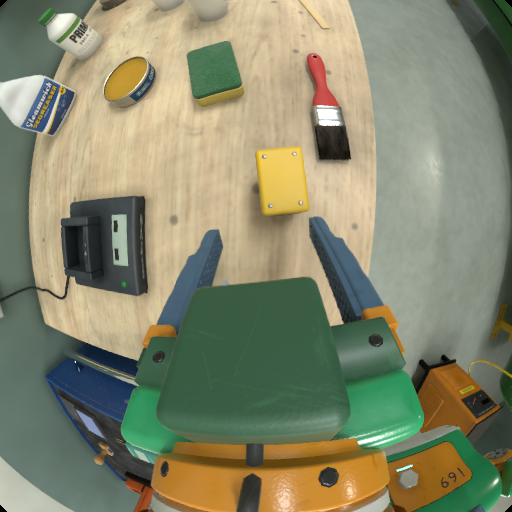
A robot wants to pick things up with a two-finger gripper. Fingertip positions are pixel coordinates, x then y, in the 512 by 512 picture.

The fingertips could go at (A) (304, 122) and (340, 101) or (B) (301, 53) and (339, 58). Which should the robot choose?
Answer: A

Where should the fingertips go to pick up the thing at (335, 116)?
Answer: [[302, 101], [343, 102]]

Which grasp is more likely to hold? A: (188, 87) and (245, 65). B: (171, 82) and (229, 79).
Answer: A

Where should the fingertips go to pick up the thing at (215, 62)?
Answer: [[187, 85], [246, 68]]

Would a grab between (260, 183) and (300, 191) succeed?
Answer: No

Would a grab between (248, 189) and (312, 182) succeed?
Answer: Yes

